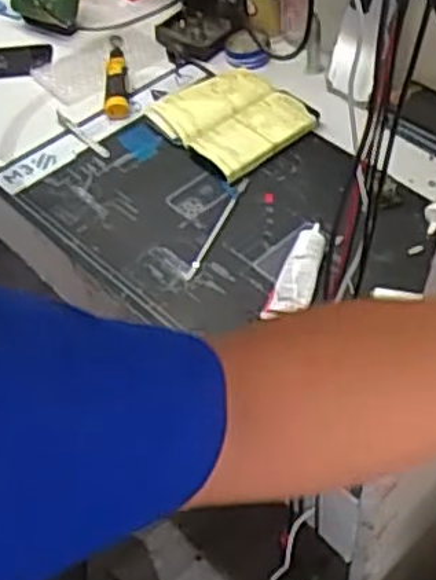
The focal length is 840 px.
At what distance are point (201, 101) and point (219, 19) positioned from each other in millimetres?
154

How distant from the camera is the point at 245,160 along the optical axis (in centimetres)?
96.8

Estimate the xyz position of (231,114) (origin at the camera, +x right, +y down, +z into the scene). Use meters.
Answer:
(0.016, -0.211, 0.998)

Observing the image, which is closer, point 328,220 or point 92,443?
point 92,443

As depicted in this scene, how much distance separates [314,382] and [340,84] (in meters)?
0.746

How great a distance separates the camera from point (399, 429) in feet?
1.267

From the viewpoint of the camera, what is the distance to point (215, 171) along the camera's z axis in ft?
3.180

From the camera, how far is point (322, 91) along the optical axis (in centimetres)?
106.8

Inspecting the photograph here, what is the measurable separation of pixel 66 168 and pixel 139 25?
0.254 metres

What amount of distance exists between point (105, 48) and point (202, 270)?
1.242 ft

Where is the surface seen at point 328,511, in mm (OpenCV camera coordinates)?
(98, 195, 756)

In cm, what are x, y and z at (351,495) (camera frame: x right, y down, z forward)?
(11.3, 17.2, 72.1)

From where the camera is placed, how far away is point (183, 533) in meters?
1.453

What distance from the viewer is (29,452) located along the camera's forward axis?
11.60 inches

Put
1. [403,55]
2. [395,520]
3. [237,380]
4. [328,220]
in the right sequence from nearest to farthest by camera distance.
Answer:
[237,380] < [403,55] < [395,520] < [328,220]

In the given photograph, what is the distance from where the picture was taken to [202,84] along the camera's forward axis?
3.439 feet

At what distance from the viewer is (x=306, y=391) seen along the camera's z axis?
385 millimetres

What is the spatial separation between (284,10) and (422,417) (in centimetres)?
81.7

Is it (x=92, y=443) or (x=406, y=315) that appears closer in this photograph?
(x=92, y=443)

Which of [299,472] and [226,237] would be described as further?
[226,237]

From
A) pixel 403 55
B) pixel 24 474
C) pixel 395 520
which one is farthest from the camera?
pixel 395 520

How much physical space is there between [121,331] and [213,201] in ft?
1.909

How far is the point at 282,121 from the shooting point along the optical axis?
996 millimetres
